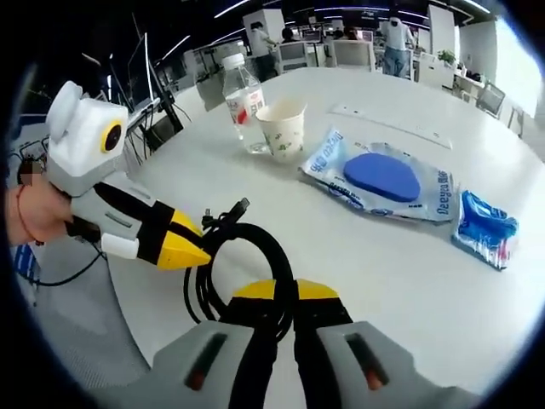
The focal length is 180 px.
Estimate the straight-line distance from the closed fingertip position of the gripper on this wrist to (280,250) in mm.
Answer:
21

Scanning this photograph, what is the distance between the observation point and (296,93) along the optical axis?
0.503m

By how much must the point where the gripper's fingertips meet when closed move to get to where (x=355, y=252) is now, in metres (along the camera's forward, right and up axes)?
(0.038, 0.063, 0.001)

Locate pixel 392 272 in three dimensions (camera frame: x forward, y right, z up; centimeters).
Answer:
(14.2, 10.8, -7.3)

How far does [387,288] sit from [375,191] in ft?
0.374

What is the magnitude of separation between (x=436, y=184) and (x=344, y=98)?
35.9 centimetres

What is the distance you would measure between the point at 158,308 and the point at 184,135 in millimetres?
492

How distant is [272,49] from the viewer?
96.91 inches

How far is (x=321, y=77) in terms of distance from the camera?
623mm

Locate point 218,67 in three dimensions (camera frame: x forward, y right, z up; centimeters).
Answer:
(391.3, -181.8, 374.5)

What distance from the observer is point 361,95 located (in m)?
0.425

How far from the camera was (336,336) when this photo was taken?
0.157 feet

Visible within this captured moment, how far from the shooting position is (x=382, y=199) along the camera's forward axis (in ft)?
0.622

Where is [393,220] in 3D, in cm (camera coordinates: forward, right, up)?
(17.7, 12.8, -2.5)

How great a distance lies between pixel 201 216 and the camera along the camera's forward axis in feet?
0.787

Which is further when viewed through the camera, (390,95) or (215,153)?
(390,95)

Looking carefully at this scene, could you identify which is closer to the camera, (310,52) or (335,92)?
(335,92)

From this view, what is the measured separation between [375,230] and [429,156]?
19.4cm

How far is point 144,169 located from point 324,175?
0.496 metres

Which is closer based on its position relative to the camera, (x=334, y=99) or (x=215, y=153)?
(x=215, y=153)

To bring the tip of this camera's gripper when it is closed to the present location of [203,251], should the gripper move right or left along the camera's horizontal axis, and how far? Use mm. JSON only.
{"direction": "left", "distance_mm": 76}

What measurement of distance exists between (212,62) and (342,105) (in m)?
5.398

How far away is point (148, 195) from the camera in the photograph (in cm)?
13.6

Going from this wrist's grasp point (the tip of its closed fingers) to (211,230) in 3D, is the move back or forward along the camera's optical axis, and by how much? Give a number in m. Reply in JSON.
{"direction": "forward", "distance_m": 0.028}

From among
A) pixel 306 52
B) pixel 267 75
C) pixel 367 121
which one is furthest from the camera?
pixel 267 75

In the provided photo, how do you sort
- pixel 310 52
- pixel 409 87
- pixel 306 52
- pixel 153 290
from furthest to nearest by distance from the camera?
1. pixel 310 52
2. pixel 306 52
3. pixel 409 87
4. pixel 153 290

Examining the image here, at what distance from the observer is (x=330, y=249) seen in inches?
6.87
